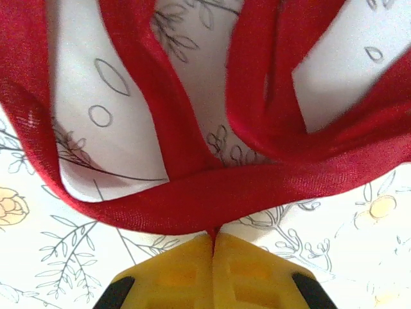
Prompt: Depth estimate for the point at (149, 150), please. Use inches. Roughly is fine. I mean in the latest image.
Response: about 3 inches

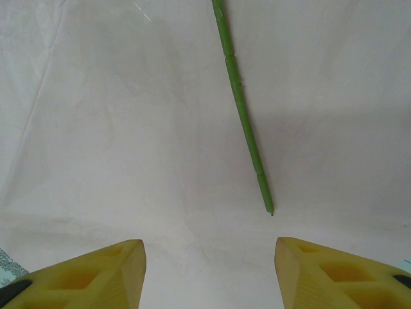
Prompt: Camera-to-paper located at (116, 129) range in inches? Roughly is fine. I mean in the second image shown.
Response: about 7 inches

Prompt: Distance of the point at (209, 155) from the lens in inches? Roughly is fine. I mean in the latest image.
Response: about 7 inches

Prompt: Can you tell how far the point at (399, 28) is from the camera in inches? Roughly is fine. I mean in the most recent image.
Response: about 5 inches

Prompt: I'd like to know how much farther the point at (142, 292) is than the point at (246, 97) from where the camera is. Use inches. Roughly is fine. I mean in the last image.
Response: about 3 inches

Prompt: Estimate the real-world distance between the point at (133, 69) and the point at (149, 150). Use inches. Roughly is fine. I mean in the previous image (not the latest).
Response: about 1 inch

